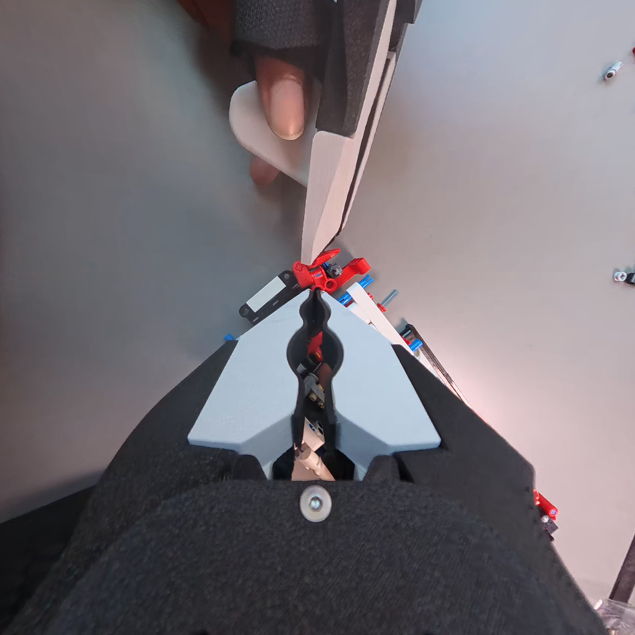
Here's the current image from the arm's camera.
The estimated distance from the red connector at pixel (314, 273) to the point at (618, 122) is 0.25 m.
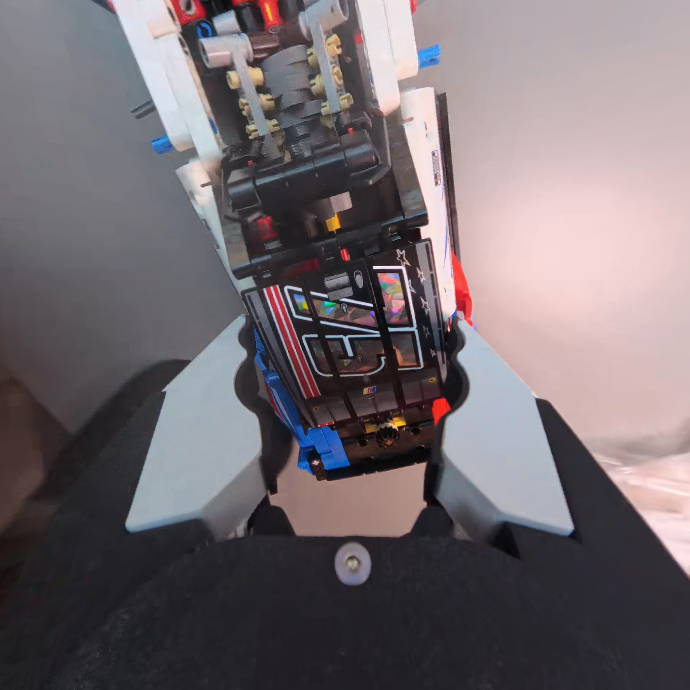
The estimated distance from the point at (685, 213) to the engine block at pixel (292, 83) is 0.22 m.
